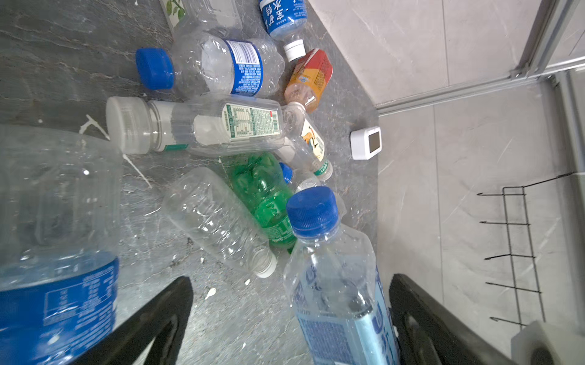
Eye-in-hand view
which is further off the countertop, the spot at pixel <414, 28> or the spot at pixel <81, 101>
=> the spot at pixel <414, 28>
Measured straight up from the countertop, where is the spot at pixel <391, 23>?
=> about 0.12 m
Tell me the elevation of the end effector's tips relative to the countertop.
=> about 0.16 m
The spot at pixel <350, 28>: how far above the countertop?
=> about 0.03 m
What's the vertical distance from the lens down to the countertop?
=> about 0.22 m
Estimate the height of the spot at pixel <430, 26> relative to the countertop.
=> about 0.20 m
